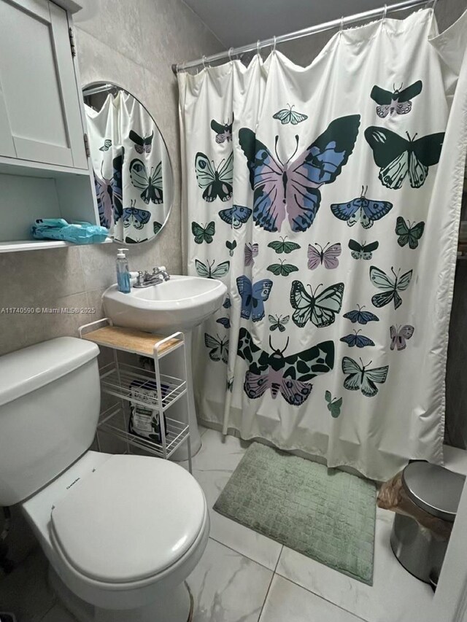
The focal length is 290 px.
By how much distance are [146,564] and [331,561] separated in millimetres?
823

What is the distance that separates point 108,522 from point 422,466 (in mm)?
1185

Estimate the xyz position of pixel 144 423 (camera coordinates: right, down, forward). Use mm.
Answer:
(-392, 497, 1287)

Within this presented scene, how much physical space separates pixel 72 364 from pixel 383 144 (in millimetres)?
1424

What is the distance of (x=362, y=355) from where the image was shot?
1380 mm

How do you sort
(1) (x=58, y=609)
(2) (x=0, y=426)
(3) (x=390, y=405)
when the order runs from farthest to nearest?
(3) (x=390, y=405), (1) (x=58, y=609), (2) (x=0, y=426)

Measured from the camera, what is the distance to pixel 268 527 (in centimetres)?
128

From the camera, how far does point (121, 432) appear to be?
1393 mm

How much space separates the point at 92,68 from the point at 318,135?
0.95 m

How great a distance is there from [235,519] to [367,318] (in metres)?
1.09

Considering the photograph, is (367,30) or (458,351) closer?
(367,30)

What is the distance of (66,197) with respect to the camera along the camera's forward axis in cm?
106

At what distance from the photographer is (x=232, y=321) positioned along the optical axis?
1612mm

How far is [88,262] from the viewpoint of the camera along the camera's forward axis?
3.98ft

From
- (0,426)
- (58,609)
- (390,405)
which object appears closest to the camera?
(0,426)

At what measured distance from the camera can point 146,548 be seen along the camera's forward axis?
0.76m

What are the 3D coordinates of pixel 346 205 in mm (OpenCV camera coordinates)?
(494, -464, 1275)

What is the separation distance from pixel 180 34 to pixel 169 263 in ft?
3.82

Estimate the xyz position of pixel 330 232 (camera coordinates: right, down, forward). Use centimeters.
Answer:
(44, -36, 134)

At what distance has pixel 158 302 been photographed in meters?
1.15

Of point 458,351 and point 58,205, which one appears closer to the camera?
point 58,205

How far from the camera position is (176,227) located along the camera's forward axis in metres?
1.67
